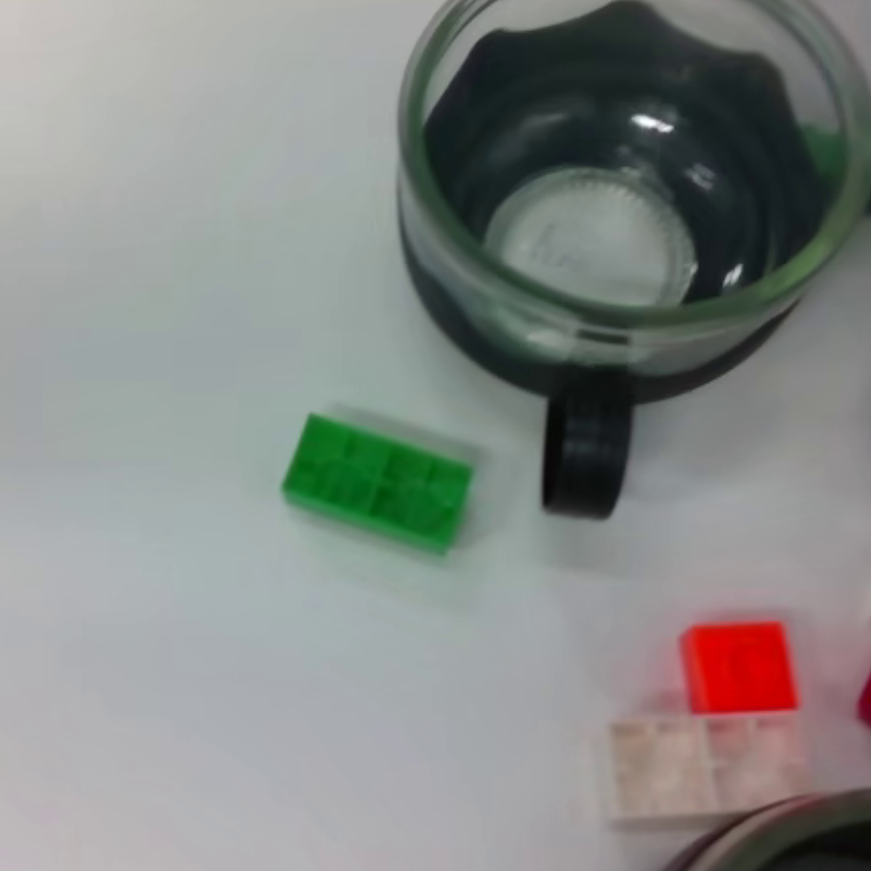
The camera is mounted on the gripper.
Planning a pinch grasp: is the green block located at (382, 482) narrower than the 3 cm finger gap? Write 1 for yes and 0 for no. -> 1
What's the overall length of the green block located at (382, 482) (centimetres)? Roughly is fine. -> Somewhere around 3 cm.
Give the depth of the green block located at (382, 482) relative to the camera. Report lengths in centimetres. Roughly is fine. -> The camera is 22 cm from the green block located at (382, 482).
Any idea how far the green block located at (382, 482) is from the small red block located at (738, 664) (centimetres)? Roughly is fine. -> Roughly 7 cm.
